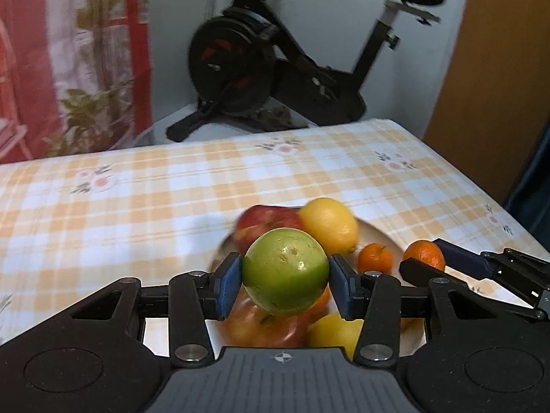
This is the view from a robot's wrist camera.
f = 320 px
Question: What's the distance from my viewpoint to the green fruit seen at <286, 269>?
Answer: Maybe 13.1 centimetres.

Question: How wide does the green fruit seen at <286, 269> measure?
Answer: My estimate is 3.9 centimetres.

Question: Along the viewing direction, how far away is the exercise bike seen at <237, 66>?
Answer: 125.3 centimetres from the camera.

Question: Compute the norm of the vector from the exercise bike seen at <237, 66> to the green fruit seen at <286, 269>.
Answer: Just about 126.1 centimetres.

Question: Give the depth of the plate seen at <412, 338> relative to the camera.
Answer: Depth: 21.4 centimetres.

